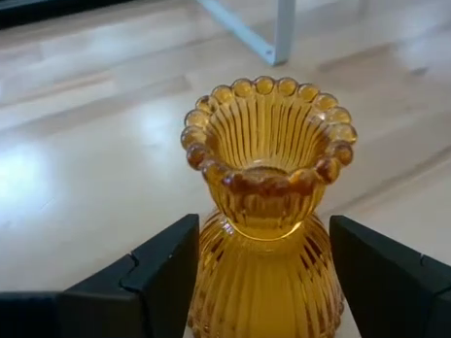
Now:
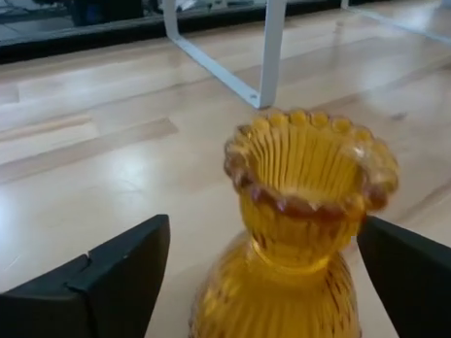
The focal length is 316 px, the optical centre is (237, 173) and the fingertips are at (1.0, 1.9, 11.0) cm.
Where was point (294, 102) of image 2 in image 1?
[312, 57]
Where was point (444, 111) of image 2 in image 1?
out of view
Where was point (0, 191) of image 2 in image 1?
[34, 146]
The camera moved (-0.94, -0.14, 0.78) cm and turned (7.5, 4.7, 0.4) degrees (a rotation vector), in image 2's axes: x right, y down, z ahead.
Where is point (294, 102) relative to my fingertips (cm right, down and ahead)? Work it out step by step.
In image 1: (312, 57)
Lens distortion: small, but the parallax is too slight for a reliable depth
Depth by eye ≈ 27.8 cm
Right of the camera = (x - centre x) · depth / focal length = (294 - 237) · 27.8 / 316 = 5.0 cm
Down from the camera = (y - centre y) · depth / focal length = (102 - 173) · 27.8 / 316 = -6.2 cm
From the fingertips = (right, down, depth) - fingertips = (5.0, -6.2, 27.8) - (1.0, 1.9, 11.0) = (4.0, -8.1, 16.8) cm
Would closing now pinch that exact spot? no
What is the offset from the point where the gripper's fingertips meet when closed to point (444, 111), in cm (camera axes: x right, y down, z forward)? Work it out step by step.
In image 1: out of view, so can't triangulate
Depth by eye ≈ 27.1 cm
Right of the camera ≈ 18.0 cm
Down from the camera ≈ -5.4 cm
From the fingertips = (right, down, depth) - fingertips = (18.0, -5.4, 27.1) - (1.0, 1.9, 11.0) = (17.0, -7.3, 16.1) cm
Would closing now pinch that exact spot? no
